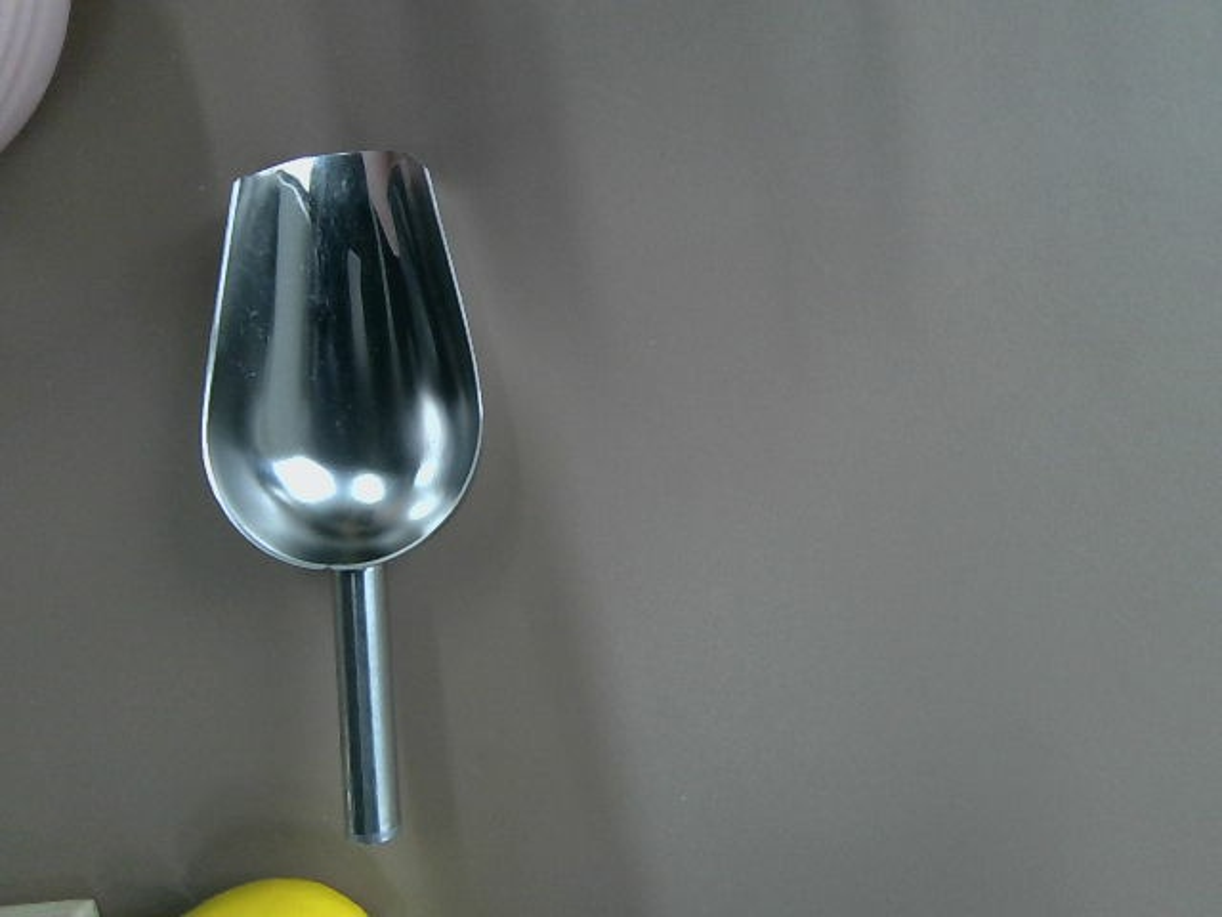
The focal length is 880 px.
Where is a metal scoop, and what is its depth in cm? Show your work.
Position in the image: (340, 390)
Edges: (216, 496), (461, 496)
Span in pixels = 461 - 216 = 245 px
Actual span ~ 8.3 cm
Distance from the camera = focal length * actual span / span in pixels = 880 * 8.3 / 245 = 29.8 cm
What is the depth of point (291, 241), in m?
0.31
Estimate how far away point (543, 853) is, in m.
0.36
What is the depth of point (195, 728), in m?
0.36
